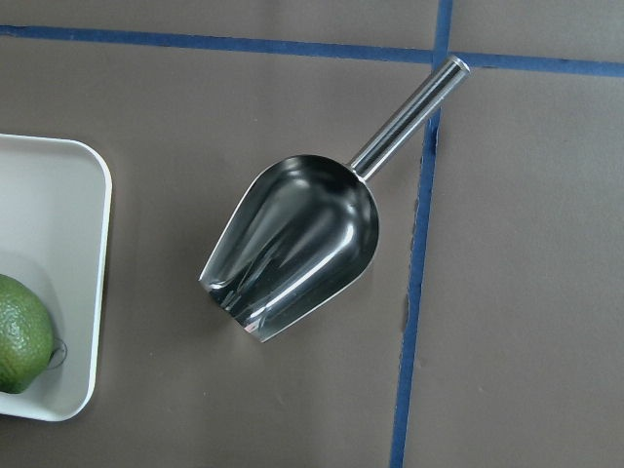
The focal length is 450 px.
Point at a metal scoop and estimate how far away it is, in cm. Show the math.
Position in the image: (297, 241)
Edges: (225, 309), (467, 67)
Size in pixels = sqrt((467 - 225)**2 + (309 - 67)**2) = 342 px
Actual size ~ 24.2 cm
Depth = focal length * actual size / size in pixels = 450 * 24.2 / 342 = 31.8 cm
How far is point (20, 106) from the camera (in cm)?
37.4
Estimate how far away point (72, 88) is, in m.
0.371
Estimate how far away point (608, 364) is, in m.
0.343
